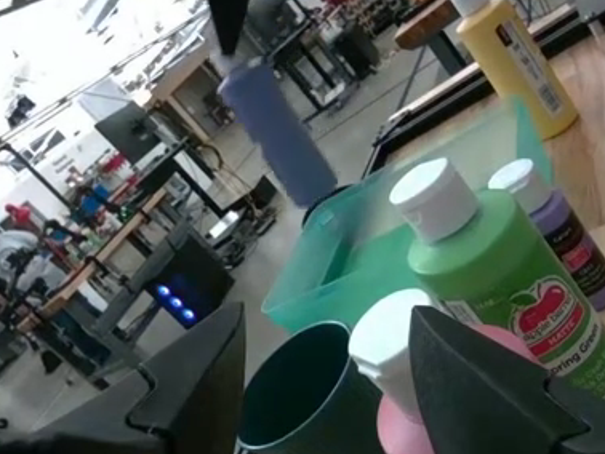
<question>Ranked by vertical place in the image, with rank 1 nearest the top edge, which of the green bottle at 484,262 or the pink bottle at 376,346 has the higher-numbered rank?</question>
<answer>The pink bottle</answer>
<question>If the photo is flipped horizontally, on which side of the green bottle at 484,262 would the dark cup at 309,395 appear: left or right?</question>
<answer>Right</answer>
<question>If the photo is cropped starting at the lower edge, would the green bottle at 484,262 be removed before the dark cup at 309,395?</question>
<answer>No</answer>
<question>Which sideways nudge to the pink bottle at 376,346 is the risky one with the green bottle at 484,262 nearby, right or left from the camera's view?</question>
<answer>Right</answer>
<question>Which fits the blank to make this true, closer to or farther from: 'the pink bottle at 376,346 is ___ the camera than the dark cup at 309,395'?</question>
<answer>Closer to</answer>
